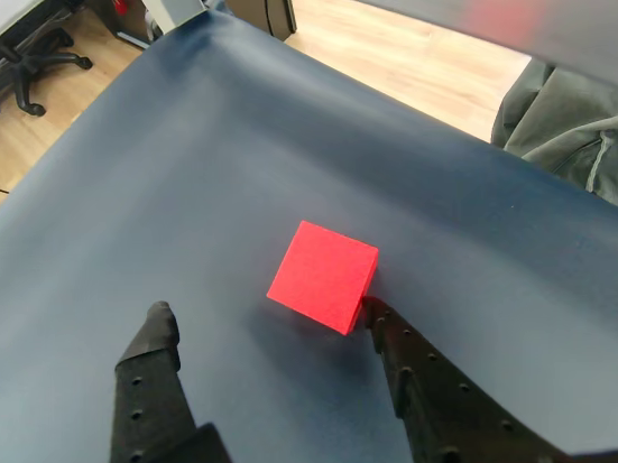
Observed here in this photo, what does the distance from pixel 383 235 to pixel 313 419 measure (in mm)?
102

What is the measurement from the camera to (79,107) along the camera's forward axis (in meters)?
1.259

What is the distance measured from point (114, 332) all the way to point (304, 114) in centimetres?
18.2

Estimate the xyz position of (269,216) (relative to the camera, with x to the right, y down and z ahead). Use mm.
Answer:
(-25, -9, 174)

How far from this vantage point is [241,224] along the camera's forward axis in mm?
176

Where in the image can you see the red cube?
(325, 275)

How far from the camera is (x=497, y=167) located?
0.162 metres

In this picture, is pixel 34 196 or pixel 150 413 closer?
pixel 150 413

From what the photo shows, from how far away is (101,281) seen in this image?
178mm

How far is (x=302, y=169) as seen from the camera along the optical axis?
180 mm

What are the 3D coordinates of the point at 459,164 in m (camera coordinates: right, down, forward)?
(0.093, -0.041, 0.166)

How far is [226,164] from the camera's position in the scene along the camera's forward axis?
0.189 metres

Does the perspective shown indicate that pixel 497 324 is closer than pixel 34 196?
Yes

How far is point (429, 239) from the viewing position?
6.20 inches

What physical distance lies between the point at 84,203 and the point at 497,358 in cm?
27.0

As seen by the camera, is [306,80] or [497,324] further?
[306,80]

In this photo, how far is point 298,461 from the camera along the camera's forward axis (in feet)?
0.456

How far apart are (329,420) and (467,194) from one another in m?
0.144
